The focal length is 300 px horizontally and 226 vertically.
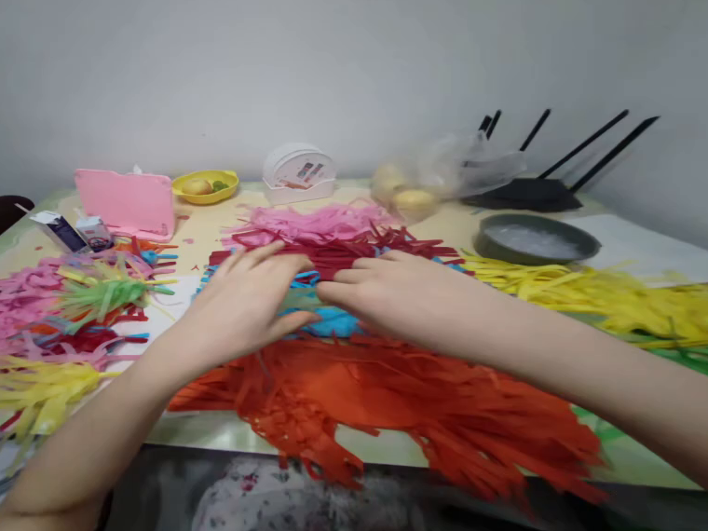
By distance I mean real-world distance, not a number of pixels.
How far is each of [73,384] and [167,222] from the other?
0.43 m

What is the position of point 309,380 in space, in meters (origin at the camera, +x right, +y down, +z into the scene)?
(-0.056, 0.197, 0.402)

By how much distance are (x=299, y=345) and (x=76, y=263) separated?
46.3 centimetres

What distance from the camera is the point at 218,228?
0.63m

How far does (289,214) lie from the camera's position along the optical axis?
70.0cm

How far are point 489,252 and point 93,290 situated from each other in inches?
28.52

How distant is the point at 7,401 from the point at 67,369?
0.334 ft

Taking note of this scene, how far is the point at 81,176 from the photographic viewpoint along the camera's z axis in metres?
0.48

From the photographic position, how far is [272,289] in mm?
220

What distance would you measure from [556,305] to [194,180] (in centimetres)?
77.9

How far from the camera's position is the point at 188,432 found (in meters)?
0.34

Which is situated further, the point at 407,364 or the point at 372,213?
the point at 372,213

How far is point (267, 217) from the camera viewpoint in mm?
671

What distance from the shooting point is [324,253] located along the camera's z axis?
617 millimetres

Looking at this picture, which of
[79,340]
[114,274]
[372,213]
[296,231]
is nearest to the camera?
[79,340]

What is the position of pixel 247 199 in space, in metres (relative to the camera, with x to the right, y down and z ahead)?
(-0.266, -0.235, 0.748)

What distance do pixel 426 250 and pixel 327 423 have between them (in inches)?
17.46

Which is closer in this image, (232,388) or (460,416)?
(232,388)

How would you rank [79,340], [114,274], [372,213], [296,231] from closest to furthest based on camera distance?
[79,340]
[114,274]
[296,231]
[372,213]

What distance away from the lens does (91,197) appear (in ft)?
1.69

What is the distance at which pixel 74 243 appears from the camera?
0.46m

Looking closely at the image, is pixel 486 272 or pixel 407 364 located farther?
pixel 486 272

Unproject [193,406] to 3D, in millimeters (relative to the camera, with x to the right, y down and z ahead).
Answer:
(-194, 242, 346)
